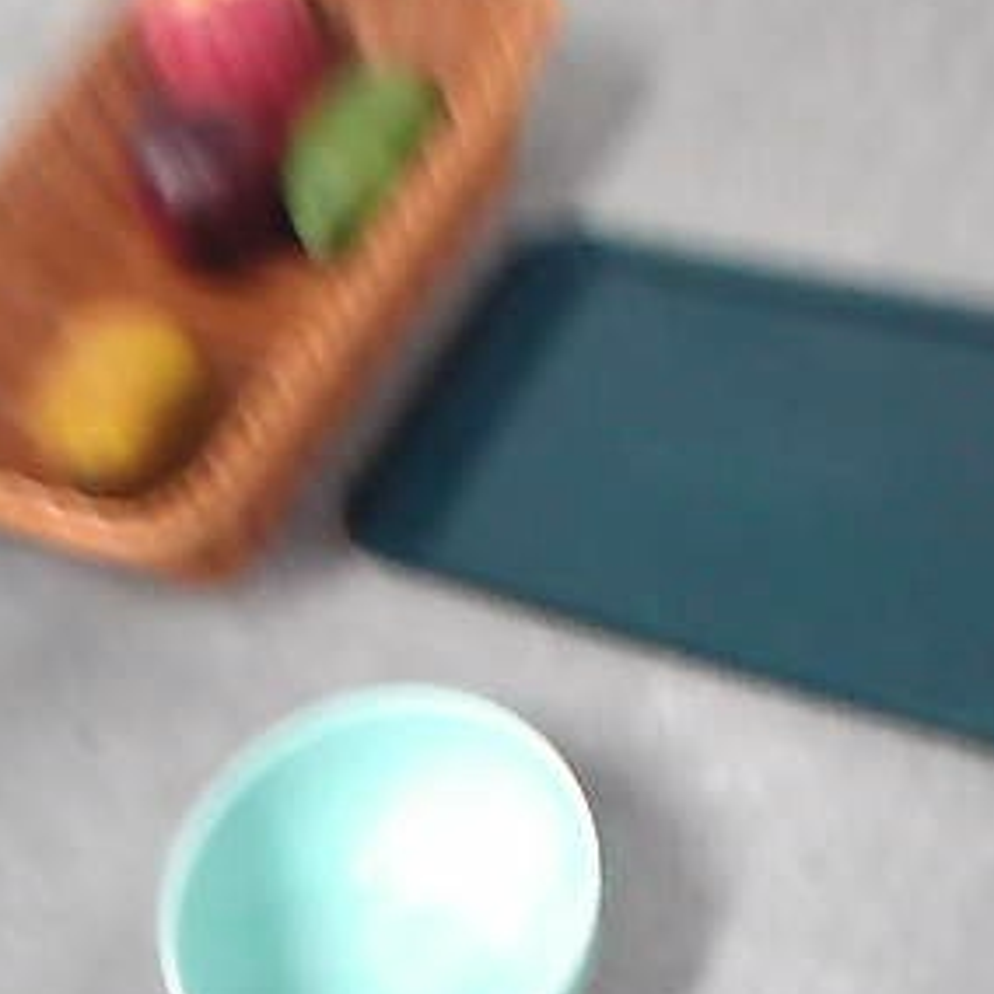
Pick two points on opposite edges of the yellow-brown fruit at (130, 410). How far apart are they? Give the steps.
Physical size: about 5.9 cm
Edge pixels: (50, 357), (187, 448)
Apparent size = sqrt((187 - 50)^2 + (448 - 357)^2) = 164 px
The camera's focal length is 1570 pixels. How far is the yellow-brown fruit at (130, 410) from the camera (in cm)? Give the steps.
Depth = focal length * physical size / apparent size = 1570 * 5.9 / 164 = 56.5 cm
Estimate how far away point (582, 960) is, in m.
0.42
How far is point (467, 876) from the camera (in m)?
0.47
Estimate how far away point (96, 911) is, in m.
0.50
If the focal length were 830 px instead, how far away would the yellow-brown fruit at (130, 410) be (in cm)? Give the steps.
Depth = focal length * physical size / apparent size = 830 * 5.9 / 164 = 29.9 cm
